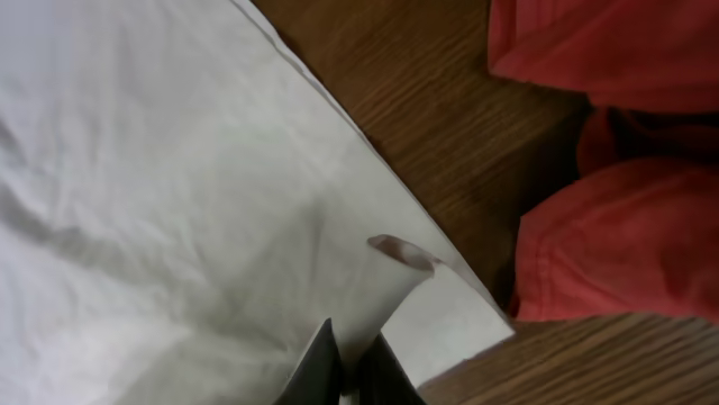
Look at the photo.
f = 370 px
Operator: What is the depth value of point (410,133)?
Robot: It's 169mm away.
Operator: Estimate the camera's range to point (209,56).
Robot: Close to 187mm.
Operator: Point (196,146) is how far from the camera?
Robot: I'd estimate 196mm.
